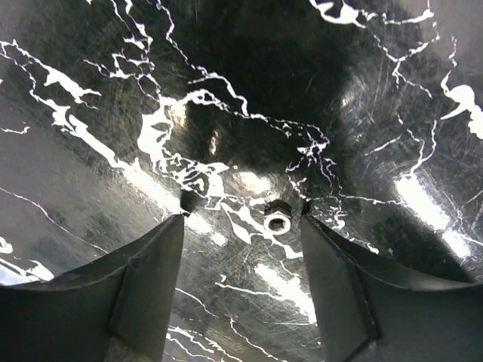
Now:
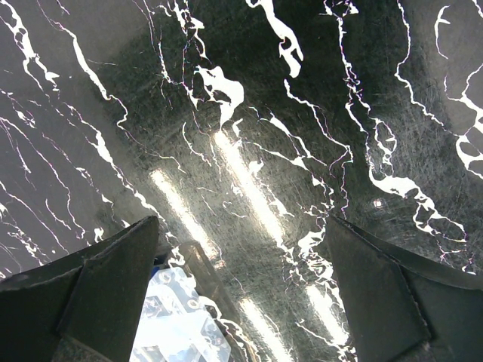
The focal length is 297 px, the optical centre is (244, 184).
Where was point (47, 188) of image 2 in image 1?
out of view
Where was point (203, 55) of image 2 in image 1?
out of view
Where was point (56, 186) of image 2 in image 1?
out of view
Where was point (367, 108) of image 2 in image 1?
out of view
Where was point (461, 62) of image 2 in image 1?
out of view
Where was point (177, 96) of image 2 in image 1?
out of view
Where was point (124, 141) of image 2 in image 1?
out of view
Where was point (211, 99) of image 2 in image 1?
out of view
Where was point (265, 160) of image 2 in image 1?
out of view
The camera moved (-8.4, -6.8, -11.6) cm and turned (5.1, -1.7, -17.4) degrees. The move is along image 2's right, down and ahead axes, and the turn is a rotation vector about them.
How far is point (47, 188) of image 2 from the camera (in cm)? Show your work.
In image 1: out of view, so can't triangulate
Depth ≈ 29.8 cm
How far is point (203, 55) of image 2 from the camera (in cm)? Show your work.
In image 1: out of view, so can't triangulate
Depth ≈ 20.3 cm
